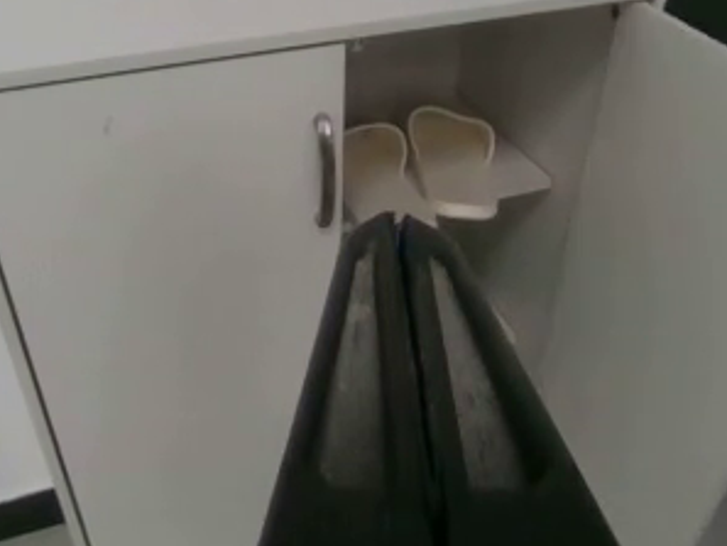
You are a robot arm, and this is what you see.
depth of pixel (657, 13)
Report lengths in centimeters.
~62.3 centimeters
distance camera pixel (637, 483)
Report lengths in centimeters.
~79.8 centimeters
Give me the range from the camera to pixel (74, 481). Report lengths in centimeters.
~66.8 centimeters
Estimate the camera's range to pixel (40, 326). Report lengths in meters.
~0.561 meters
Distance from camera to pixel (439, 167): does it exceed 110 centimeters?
nope
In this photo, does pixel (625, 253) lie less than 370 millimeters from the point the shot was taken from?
nope
